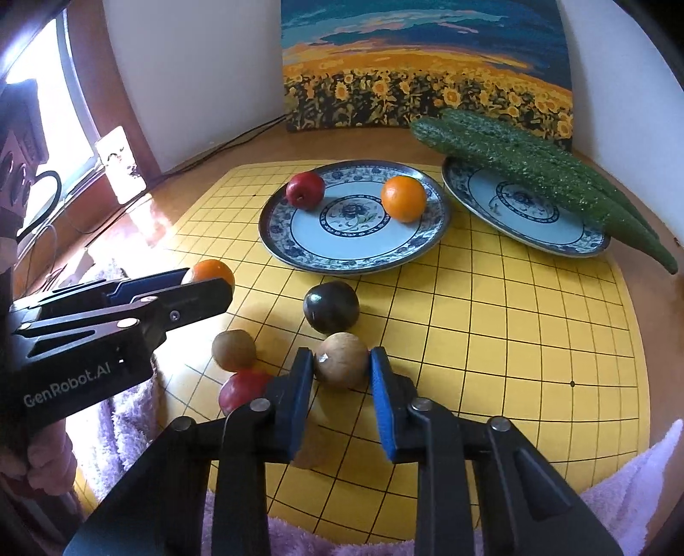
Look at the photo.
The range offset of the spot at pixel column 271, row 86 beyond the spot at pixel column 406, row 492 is 30.6 cm.
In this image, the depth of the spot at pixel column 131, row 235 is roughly 28.1 cm.
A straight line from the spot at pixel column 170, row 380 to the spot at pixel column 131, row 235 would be 27.5 cm long.
